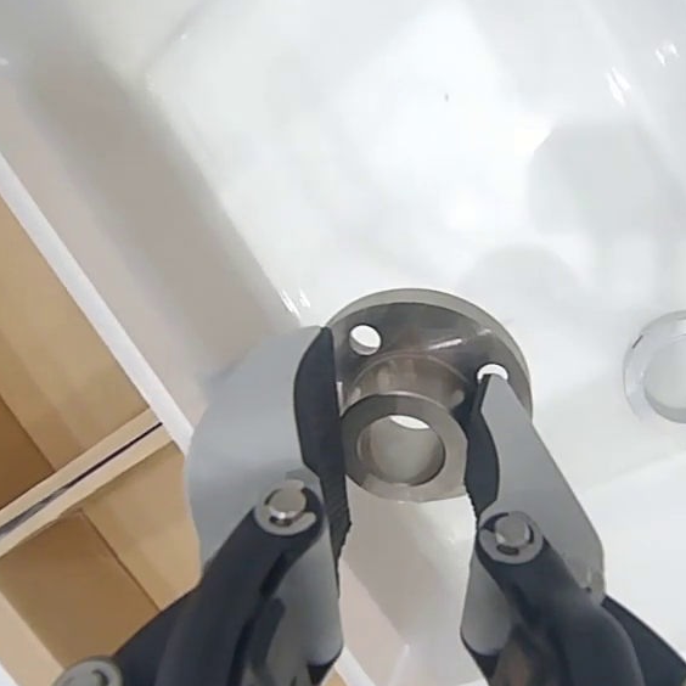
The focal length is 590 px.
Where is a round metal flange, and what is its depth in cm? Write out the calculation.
Location: (414, 355)
Opposite edges: (421, 289), (446, 497)
Size in the image = √((446 − 421)² + (497 − 289)²) = 209 px
Real size ≈ 4.9 cm
Depth = focal length × real size ÷ size in the image = 590 × 4.9 ÷ 209 = 13.8 cm
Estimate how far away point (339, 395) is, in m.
0.138
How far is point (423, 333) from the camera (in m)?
0.135
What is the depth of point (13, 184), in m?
0.190
